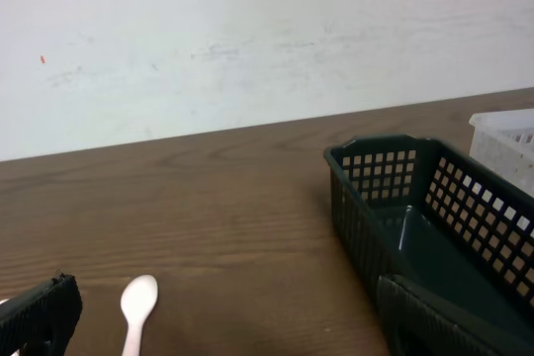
<question>Suppose the picture is rotated 270 degrees clockwise. Is the spoon seen at 139,295 then in the top or bottom half?
[A] bottom
[B] top</question>
<answer>A</answer>
<question>If a pan meant to centre the spoon seen at 139,295 went the right way but far too far, which edge of the view would the spoon seen at 139,295 drift toward, right or left?
[A] right
[B] left</question>
<answer>A</answer>
